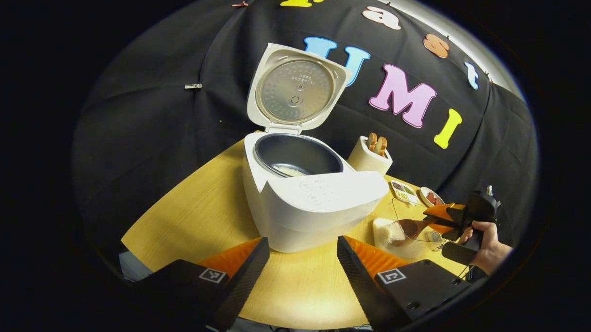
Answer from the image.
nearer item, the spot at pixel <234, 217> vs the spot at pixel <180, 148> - the spot at pixel <234, 217>
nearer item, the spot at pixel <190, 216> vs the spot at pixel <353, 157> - the spot at pixel <190, 216>
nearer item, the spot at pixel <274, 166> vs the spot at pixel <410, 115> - the spot at pixel <274, 166>
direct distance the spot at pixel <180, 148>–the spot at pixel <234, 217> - 27 inches
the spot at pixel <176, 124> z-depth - 24 inches
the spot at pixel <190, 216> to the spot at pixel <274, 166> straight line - 10 inches
